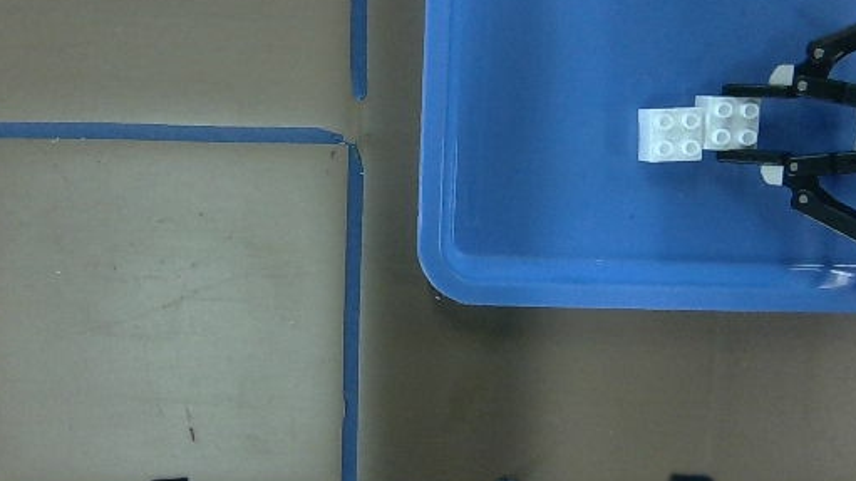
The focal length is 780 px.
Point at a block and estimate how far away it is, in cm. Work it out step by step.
Position in the image: (672, 131)
Edge pixels: (639, 134), (702, 134)
Size in the image = 702 − 639 = 63 px
Real size ≈ 3.7 cm
Distance = focal length × real size / size in the image = 780 × 3.7 / 63 = 45.8 cm
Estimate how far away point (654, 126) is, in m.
0.464
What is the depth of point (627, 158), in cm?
48.6
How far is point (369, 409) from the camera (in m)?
0.503
